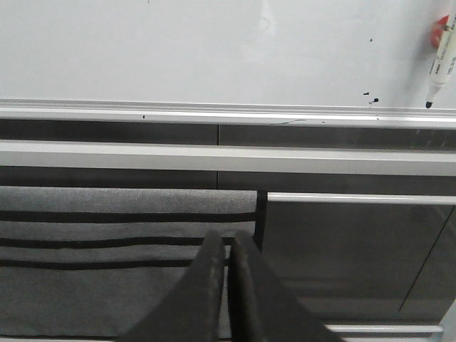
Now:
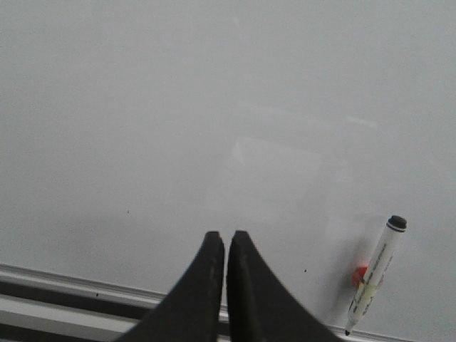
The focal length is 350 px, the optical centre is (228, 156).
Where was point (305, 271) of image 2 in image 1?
[370, 40]
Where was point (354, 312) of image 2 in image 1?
[437, 73]
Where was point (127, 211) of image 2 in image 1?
[150, 1]
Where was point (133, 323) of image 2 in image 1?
[190, 145]
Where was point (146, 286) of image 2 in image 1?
[193, 96]
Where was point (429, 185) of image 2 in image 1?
out of view
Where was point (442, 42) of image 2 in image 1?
out of view
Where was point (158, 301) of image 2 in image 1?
[209, 111]
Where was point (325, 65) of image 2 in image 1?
out of view
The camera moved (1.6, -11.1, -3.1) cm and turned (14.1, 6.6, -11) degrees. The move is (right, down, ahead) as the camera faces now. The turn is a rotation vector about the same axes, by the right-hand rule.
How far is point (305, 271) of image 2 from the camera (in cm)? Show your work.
Match in image 1: (370, 40)
Lens distortion: small
With the camera's turn undone = (370, 40) rotated by (-14.1, -6.6, 11) degrees = (330, 155)
Parallax in y = 155 − 271 = -116 px
Pixels from centre = 155 − 156 = -1 px
Depth = (focal length × move down − pixels from centre × move ahead) ÷ parallax = (350 × (-11.1) − (-1) × (-3.1)) ÷ (-116) = (-3885 − 3.1) ÷ (-116) = -3888.1 ÷ (-116) = 33.5 cm
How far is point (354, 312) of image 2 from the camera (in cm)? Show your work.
Match in image 1: (437, 73)
Lens distortion: small
With the camera's turn undone = (437, 73) rotated by (-14.1, -6.6, 11) degrees = (386, 197)
Parallax in y = 197 − 312 = -115 px
Pixels from centre = 197 − 156 = 41 px
Depth = (focal length × move down − pixels from centre × move ahead) ÷ parallax = (350 × (-11.1) − 41 × (-3.1)) ÷ (-115) = (-3885 − (-127.1)) ÷ (-115) = -3757.9 ÷ (-115) = 32.7 cm
